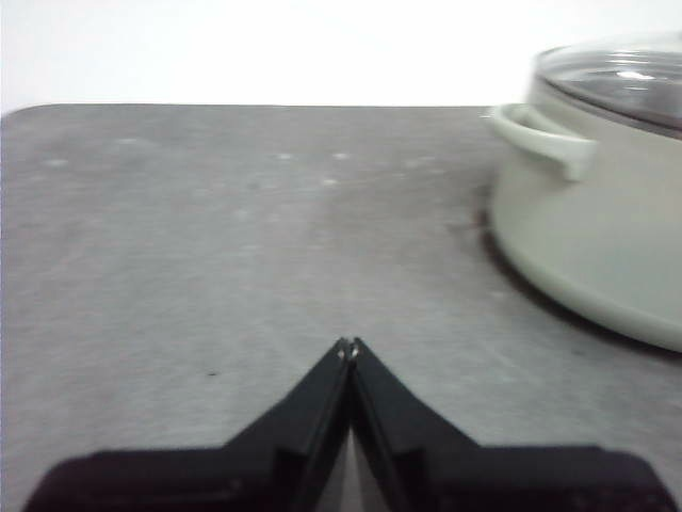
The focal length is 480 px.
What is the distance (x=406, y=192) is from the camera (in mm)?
485

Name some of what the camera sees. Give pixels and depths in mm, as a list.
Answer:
- pot [597, 235]: 277 mm

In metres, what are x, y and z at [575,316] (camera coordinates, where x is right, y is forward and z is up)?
(0.155, 0.333, -0.041)

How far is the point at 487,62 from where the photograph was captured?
2.351 feet

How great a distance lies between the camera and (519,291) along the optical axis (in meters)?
0.354

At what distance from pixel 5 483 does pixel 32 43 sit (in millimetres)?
627

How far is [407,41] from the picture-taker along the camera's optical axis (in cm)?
68.9

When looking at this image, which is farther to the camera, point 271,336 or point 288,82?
point 288,82

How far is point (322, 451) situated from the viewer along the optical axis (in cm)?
8.5

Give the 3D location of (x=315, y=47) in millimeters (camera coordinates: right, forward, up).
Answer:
(-47, 681, 293)

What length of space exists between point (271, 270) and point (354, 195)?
146 mm

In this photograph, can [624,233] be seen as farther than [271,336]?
No

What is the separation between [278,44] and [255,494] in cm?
70.5

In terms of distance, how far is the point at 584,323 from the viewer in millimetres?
327

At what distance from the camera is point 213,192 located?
0.468 metres

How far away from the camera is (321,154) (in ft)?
1.842

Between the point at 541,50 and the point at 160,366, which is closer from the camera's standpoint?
the point at 160,366

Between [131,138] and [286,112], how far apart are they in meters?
0.211
